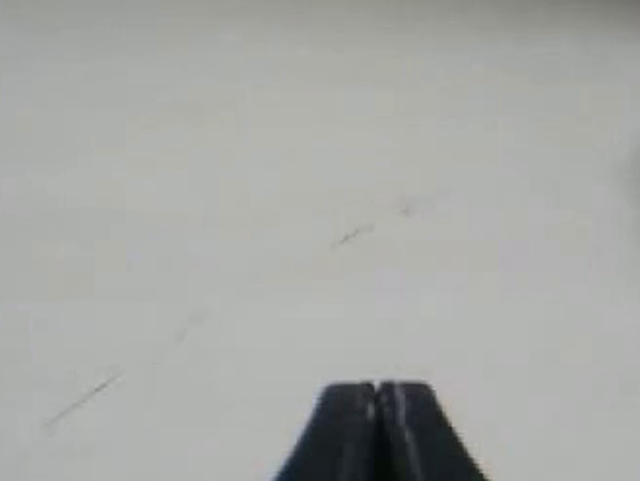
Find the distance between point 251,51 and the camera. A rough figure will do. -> It's roughly 46 cm from the lens.
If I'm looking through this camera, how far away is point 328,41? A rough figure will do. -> Its depth is about 46 cm.
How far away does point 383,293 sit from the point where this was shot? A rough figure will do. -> Maybe 35 cm.
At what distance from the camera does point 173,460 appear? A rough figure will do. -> About 32 cm.
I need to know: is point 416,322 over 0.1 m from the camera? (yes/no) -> Yes.
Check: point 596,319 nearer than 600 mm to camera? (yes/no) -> Yes.
